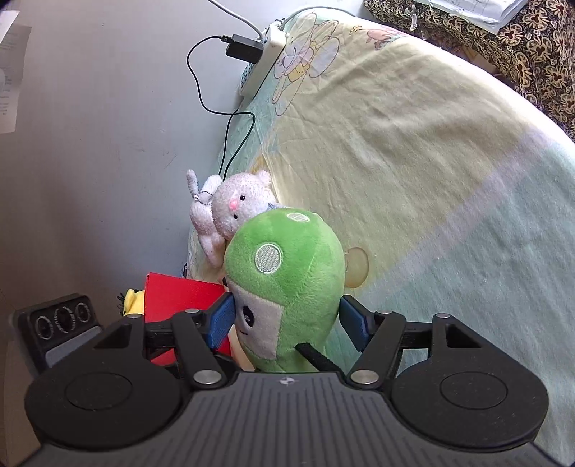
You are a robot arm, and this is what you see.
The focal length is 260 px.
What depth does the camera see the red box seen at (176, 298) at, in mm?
Estimated at 374 mm.
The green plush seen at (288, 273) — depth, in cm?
Roughly 11.6 cm from the viewpoint.
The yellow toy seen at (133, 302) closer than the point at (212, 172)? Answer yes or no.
yes
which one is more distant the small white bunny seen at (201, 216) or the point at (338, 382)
Probably the small white bunny seen at (201, 216).
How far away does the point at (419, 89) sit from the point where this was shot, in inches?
It's roughly 6.0 in from the lens.
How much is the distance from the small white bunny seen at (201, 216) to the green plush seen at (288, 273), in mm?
It's about 331 mm.
